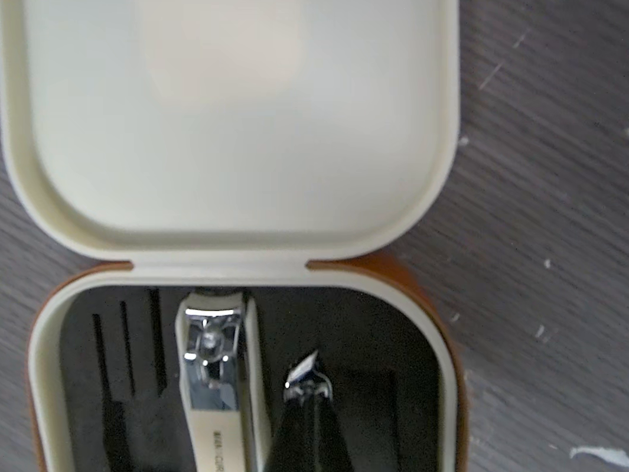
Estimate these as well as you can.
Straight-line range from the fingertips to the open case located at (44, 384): 7.8 cm.
